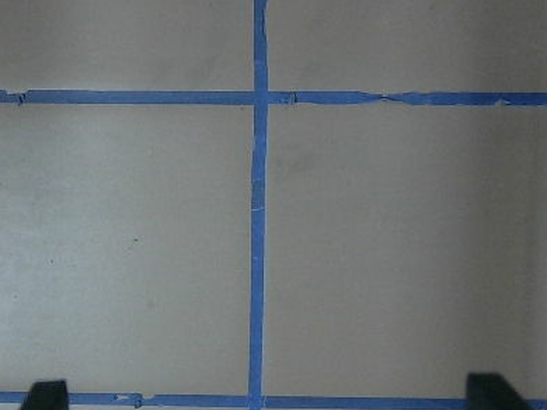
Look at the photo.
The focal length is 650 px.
1. distance camera the surface at x=0, y=153
Answer in inches.
About 18.7 in.
2. Estimate the camera's range to the surface at x=154, y=93. Answer in inches.
About 18.7 in.
3. what is distance of the surface at x=372, y=343 to the camera
Answer in inches.
About 20.6 in.
